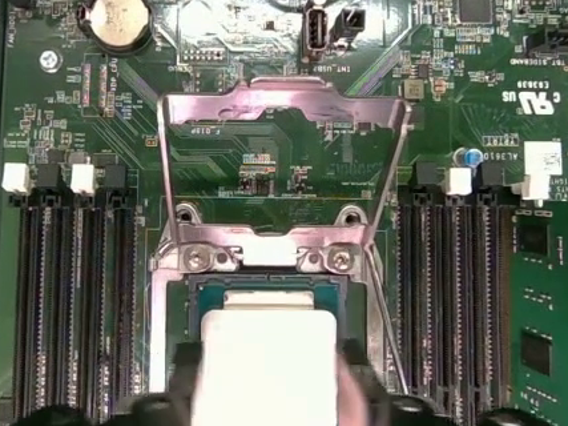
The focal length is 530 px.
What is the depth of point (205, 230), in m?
0.173
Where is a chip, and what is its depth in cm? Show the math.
Position in the image: (475, 1)
Edges: (458, 7), (491, 7)
Apparent size = 491 - 458 = 33 px
Actual size ≈ 1.2 cm
Distance = focal length · actual size / apparent size = 530 · 1.2 / 33 = 19.3 cm
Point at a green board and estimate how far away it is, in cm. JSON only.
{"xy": [439, 44], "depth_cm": 18.2}
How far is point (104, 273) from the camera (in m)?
0.171
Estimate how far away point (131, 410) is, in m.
0.104
